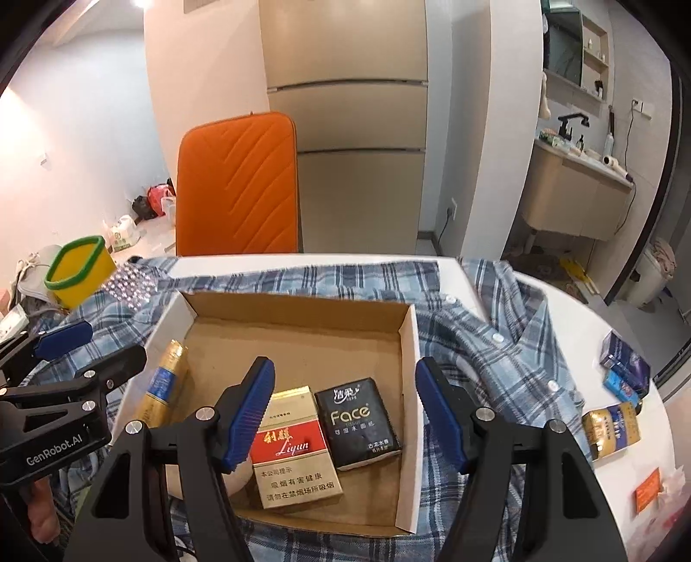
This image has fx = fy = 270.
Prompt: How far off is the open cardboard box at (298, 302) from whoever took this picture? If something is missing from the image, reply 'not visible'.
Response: ~23.8 centimetres

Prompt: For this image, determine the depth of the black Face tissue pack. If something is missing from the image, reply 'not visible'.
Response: ~17.3 centimetres

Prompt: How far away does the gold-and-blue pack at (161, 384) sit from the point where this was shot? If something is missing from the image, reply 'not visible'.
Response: ~16.0 centimetres

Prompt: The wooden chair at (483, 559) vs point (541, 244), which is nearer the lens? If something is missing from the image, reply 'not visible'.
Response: not visible

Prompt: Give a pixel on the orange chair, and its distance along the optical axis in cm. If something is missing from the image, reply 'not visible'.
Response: (240, 184), 48.5 centimetres

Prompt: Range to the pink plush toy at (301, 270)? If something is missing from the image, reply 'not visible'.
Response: not visible

